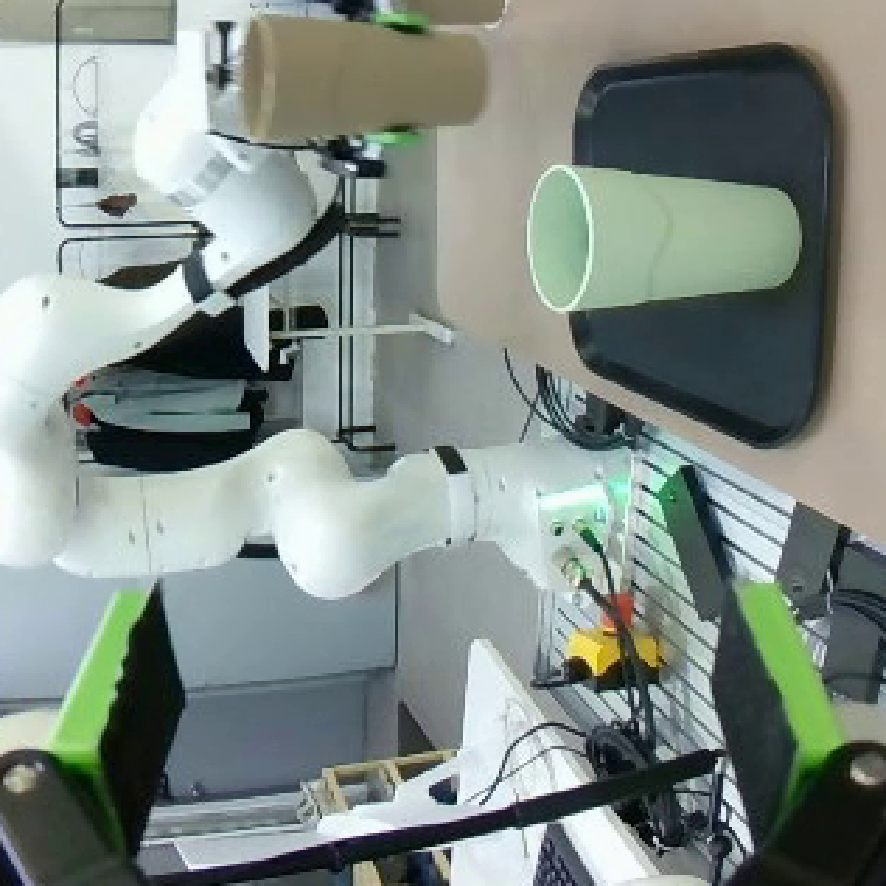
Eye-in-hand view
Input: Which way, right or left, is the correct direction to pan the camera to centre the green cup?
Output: right
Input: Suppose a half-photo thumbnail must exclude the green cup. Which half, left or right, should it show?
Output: left
